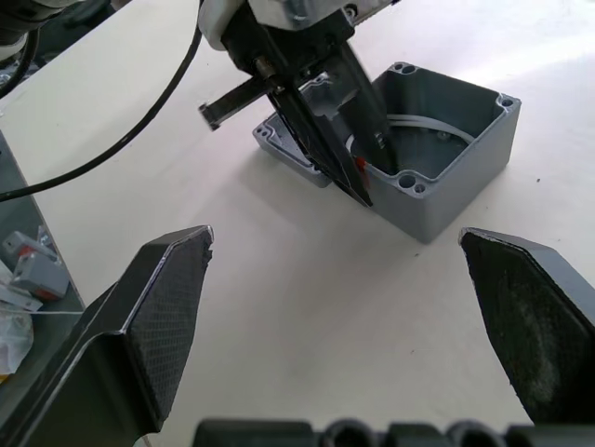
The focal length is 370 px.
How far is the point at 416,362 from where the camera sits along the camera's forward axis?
0.515 ft

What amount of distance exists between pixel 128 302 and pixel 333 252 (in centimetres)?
14.7

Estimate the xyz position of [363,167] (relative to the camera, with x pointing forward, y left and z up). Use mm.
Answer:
(175, -32, 25)

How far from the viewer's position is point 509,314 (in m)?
0.080

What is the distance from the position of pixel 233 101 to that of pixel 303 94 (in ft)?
0.122

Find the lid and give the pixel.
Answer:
(279, 150)

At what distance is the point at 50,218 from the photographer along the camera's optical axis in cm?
31.6

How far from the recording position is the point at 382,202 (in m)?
0.187

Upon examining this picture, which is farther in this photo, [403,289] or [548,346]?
[403,289]

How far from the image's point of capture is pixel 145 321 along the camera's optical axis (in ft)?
0.214

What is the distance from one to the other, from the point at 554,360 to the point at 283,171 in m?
0.203

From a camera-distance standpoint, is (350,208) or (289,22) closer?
(289,22)

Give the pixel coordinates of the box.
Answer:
[446, 158]

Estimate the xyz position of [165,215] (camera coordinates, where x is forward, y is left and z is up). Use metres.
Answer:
(0.268, 0.097, 0.003)

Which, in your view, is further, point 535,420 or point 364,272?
point 364,272

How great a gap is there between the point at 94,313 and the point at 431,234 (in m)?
0.156

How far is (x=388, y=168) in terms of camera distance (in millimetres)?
181

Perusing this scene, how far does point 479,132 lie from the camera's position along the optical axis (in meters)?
0.193

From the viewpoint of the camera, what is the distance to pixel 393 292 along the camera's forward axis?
17.9cm
